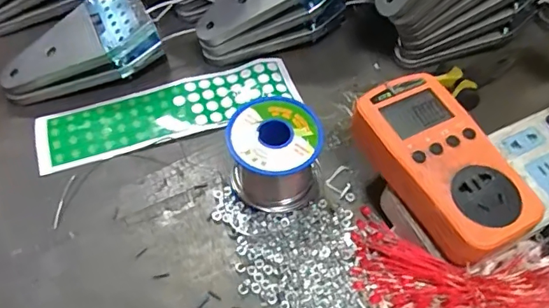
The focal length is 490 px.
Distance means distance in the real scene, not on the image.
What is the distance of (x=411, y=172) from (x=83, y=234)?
0.239m

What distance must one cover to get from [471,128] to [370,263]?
0.373 ft

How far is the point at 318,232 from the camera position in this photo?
349 millimetres

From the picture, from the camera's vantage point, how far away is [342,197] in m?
0.374

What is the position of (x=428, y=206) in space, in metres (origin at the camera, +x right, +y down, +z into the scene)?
(0.095, 0.032, 0.300)

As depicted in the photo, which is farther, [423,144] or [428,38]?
[428,38]

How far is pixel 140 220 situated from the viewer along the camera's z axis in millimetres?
363

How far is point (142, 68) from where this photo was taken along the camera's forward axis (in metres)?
0.438

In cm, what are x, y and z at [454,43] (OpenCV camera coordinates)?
(16.6, -10.2, 45.0)

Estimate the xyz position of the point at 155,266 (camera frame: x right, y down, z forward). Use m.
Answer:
(-0.083, 0.079, 0.340)

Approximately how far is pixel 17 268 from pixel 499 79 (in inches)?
17.04

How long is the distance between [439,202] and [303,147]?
9.3 centimetres

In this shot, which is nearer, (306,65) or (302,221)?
(302,221)

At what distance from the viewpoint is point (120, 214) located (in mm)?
367

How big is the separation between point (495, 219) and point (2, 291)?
32.3 centimetres

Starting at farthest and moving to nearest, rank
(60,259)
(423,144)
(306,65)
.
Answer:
(306,65) > (60,259) > (423,144)

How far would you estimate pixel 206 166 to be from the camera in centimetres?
39.0

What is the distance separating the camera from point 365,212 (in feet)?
1.191

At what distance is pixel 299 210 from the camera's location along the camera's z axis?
1.184 feet

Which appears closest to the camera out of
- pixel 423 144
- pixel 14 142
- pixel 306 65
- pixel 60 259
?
pixel 423 144

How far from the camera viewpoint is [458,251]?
11.62 inches

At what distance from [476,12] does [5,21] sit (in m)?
0.443

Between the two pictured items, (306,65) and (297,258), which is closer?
(297,258)
